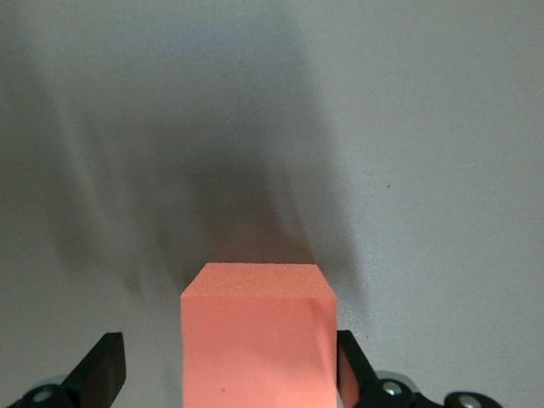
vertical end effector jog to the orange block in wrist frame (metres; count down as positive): -0.021
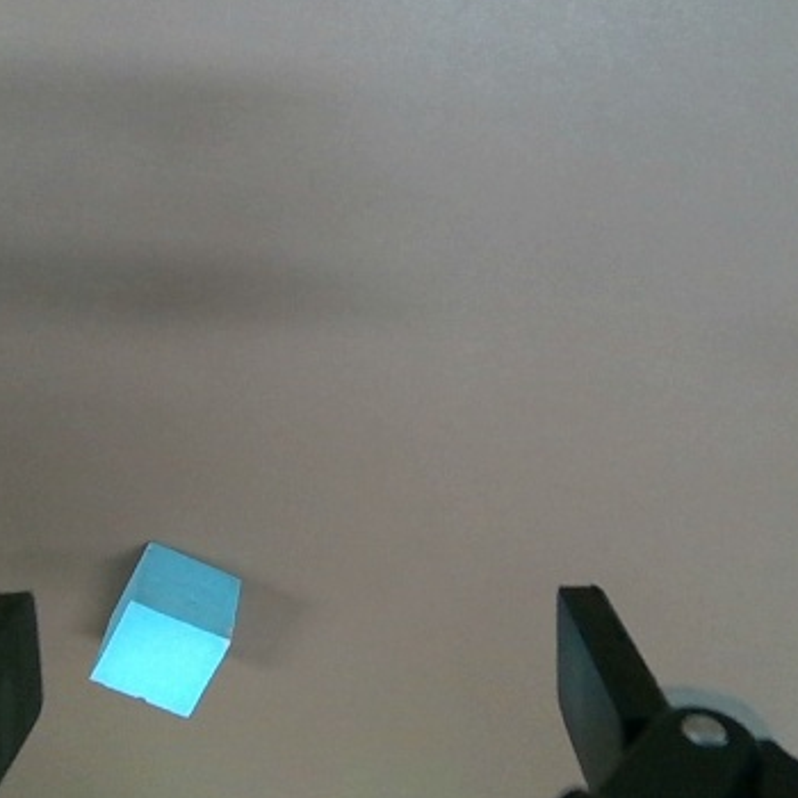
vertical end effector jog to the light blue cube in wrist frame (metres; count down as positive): +0.175
